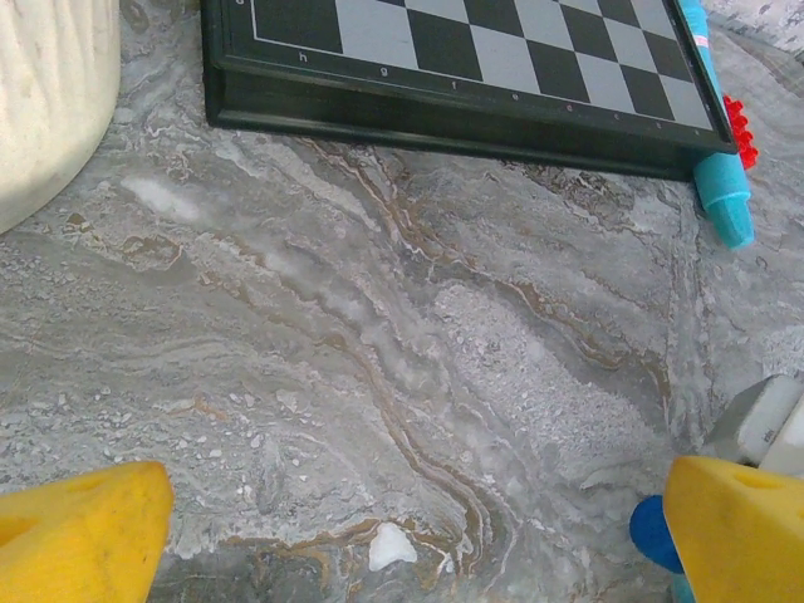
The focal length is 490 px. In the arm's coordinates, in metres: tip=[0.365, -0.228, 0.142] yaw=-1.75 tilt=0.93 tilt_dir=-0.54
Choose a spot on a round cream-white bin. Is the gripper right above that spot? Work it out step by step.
Round cream-white bin: pixel (59, 44)
Spot straight below the gripper: (282, 500)
Gap right in the picture ~ -0.095 m
Gap up in the picture ~ 0.124 m
Picture right, in the arm's axes = (cos(yaw), sin(yaw)) = (cos(-1.75), sin(-1.75)) = (-0.178, -0.984)
Picture up, in the arm's axes = (-sin(yaw), cos(yaw)) = (0.984, -0.178)
Move = gap right * picture right + gap up * picture up = -0.095 * (-0.178, -0.984) + 0.124 * (0.984, -0.178) = (0.139, 0.071) m
New position = tip + move = (0.365, -0.228) + (0.139, 0.071) = (0.504, -0.157) m
Length of the move = sqrt(0.139**2 + 0.071**2) = 0.156 m
Lined up (within 0.02 m)? 0.156 >= 0.02, so no
